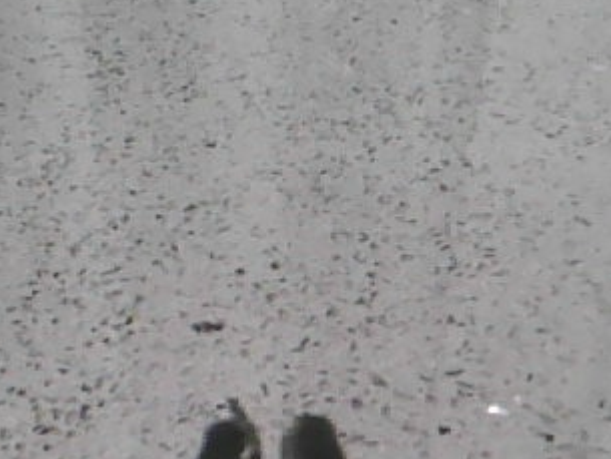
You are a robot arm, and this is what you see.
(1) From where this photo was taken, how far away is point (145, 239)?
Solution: It's about 212 millimetres away.
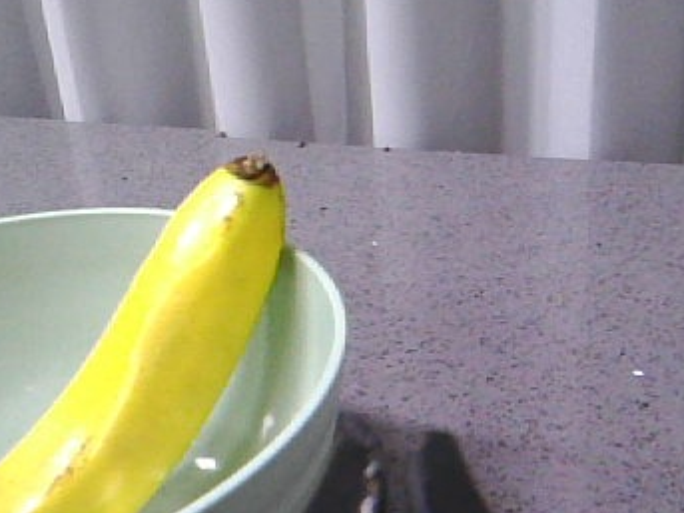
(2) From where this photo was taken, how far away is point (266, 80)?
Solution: It's about 706 millimetres away.
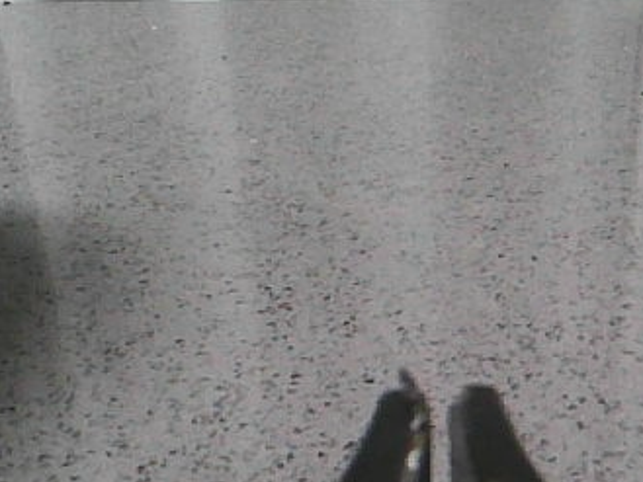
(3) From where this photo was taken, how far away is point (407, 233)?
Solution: It's about 341 millimetres away.
